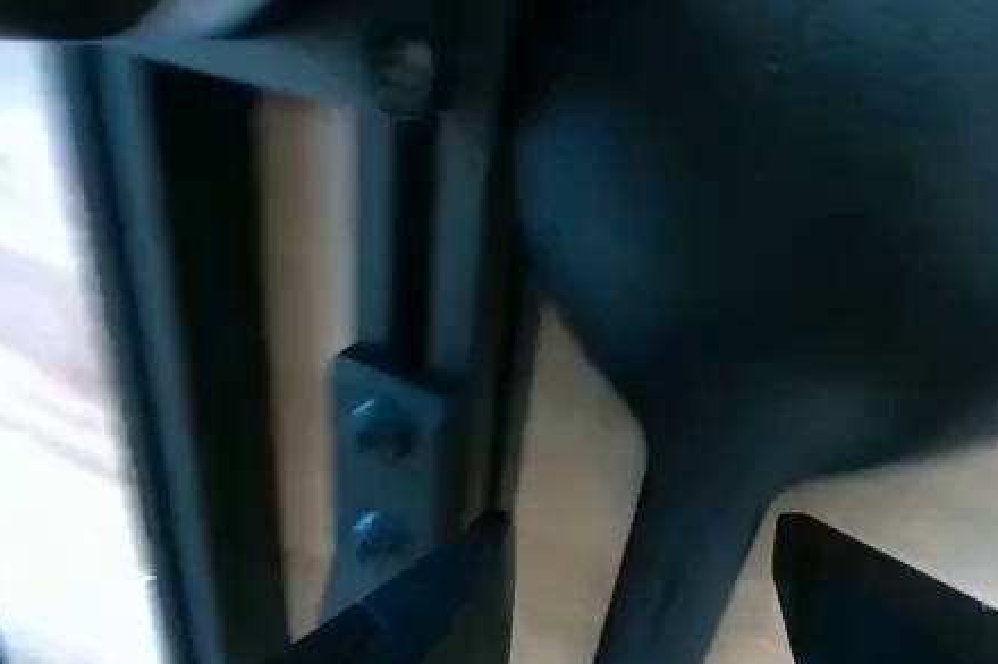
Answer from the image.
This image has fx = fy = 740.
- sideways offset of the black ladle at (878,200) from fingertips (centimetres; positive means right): 2.4
